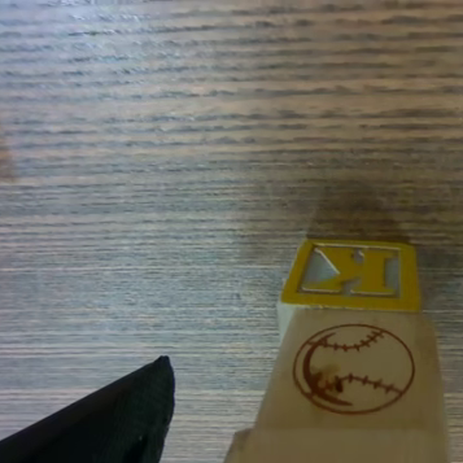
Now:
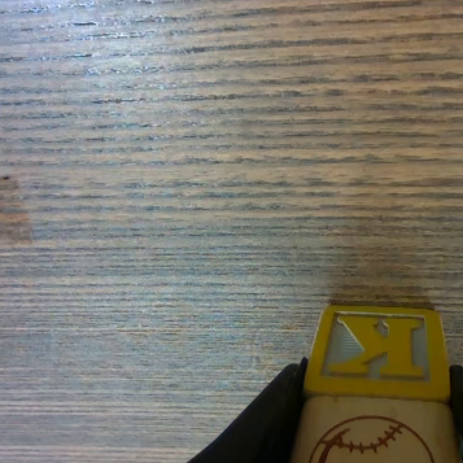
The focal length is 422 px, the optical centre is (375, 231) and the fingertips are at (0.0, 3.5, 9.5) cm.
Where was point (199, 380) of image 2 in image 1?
[182, 319]
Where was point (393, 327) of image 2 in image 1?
[368, 256]
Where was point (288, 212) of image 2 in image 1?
[263, 145]
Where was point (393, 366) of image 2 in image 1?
[367, 286]
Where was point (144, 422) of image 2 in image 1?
[131, 363]
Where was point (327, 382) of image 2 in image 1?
[303, 297]
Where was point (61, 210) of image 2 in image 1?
[42, 147]
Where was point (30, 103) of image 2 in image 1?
[7, 35]
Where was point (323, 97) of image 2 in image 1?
[292, 28]
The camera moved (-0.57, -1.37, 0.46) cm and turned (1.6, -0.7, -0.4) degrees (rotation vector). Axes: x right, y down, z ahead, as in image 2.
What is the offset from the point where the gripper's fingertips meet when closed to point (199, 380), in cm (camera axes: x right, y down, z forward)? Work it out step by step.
Same point in image 1: (182, 319)
Lens distortion: small
With the camera's turn undone = (182, 319) rotated by (-1.6, 0.7, 0.4) degrees = (186, 330)
Disparity in y = 330 - 380 = -50 px
Pixels from centre = 330 - 231 = 99 px
Depth = (focal length * move down - pixels from centre * move ahead) / disparity = (422 * (-1.37) - 99 * 0.46) / (-50) = (-578.14 - 45.54) / (-50) = -623.68 / (-50) = 12.5 cm
Right of the camera = (x - centre x) * depth / focal length = (199 - 375) * 12.5 / 422 = -5.2 cm
Down from the camera = (y - centre y) * depth / focal length = (380 - 231) * 12.5 / 422 = 4.4 cm
From the fingertips = (right, down, depth) - fingertips = (-5.2, 4.4, 12.5) - (0.0, 3.5, 9.5) = (-5.2, 0.9, 3.0) cm
Between the fingers? no
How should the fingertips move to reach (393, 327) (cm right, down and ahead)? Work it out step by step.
Same point in image 1: (368, 256)
Lens distortion: small
With the camera's turn undone = (368, 256) rotated by (-1.6, 0.7, 0.4) degrees = (373, 268)
Disparity in y = 268 - 327 = -59 px
Pixels from centre = 268 - 231 = 37 px
Depth = (focal length * move down - pixels from centre * move ahead) / disparity = (422 * (-1.37) - 37 * 0.46) / (-59) = (-578.14 - 17.02) / (-59) = -595.16 / (-59) = 10.1 cm
Right of the camera = (x - centre x) * depth / focal length = (393 - 375) * 10.1 / 422 = 0.4 cm
Down from the camera = (y - centre y) * depth / focal length = (327 - 231) * 10.1 / 422 = 2.3 cm
From the fingertips = (right, down, depth) - fingertips = (0.4, 2.3, 10.1) - (0.0, 3.5, 9.5) = (0.4, -1.2, 0.6) cm
Between the fingers? maybe
